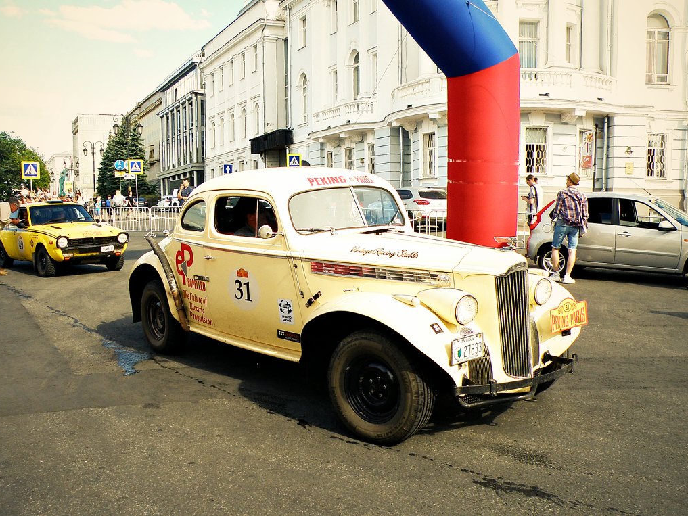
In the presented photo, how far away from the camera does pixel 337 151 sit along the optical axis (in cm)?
3568

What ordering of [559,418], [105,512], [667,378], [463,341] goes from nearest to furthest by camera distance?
[105,512], [463,341], [559,418], [667,378]

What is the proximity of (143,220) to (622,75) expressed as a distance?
22.2 m

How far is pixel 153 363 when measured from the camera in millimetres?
6620

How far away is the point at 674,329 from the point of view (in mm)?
8170

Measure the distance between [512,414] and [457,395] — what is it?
110cm

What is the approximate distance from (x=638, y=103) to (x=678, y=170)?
3.53 m

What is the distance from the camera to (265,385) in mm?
5796

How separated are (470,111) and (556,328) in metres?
3.87

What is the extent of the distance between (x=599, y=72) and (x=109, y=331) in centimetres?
2450

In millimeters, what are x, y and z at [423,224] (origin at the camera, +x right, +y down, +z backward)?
(1855, -779, -14328)

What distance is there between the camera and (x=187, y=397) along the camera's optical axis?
545cm

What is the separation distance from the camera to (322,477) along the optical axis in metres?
3.87

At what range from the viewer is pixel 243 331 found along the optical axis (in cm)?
568

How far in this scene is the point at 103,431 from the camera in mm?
4666

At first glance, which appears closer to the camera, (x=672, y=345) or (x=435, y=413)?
(x=435, y=413)

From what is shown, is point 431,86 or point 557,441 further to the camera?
point 431,86

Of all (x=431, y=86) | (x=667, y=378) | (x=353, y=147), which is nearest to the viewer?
(x=667, y=378)

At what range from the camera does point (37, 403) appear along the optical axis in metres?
5.35

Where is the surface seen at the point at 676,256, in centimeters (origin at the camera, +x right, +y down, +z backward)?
(623, -3, -1149)

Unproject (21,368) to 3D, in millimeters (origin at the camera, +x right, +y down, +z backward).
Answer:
(-3443, 1178, -6475)

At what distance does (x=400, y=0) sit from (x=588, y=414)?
5117mm

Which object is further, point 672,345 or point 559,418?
point 672,345
